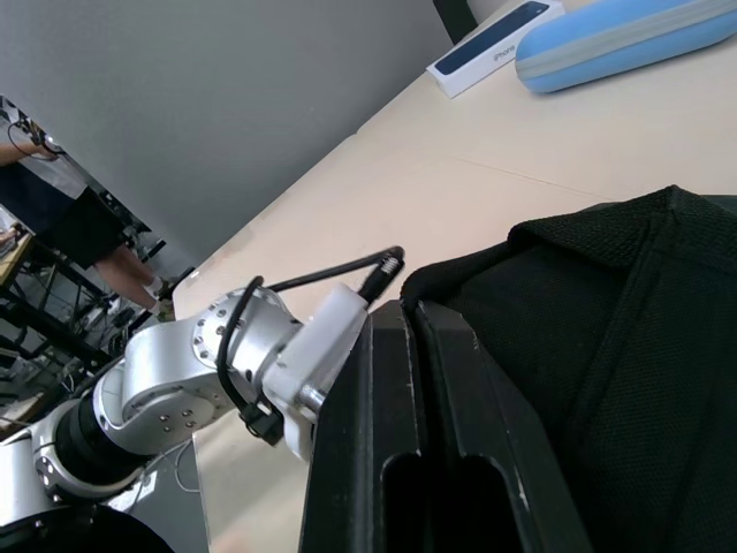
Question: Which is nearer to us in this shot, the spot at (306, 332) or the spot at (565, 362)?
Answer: The spot at (565, 362)

